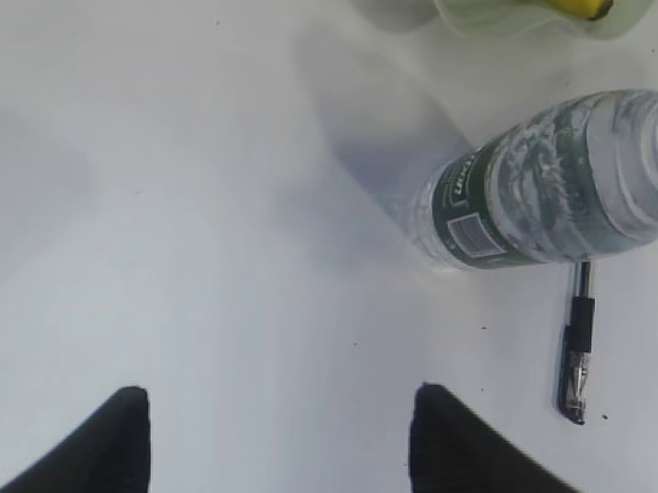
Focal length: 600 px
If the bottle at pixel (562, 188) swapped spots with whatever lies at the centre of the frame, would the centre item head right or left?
right
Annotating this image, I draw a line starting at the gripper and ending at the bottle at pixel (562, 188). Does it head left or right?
right
